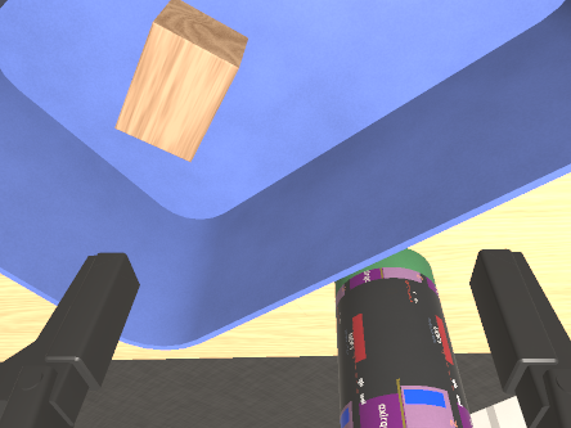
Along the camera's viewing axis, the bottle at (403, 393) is 0.174 m out.
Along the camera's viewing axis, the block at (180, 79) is 0.146 m out.
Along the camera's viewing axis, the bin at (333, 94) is 0.175 m out.
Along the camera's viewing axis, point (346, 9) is 0.154 m out.
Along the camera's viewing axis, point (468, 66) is 0.164 m out.
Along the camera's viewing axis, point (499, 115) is 0.137 m out.
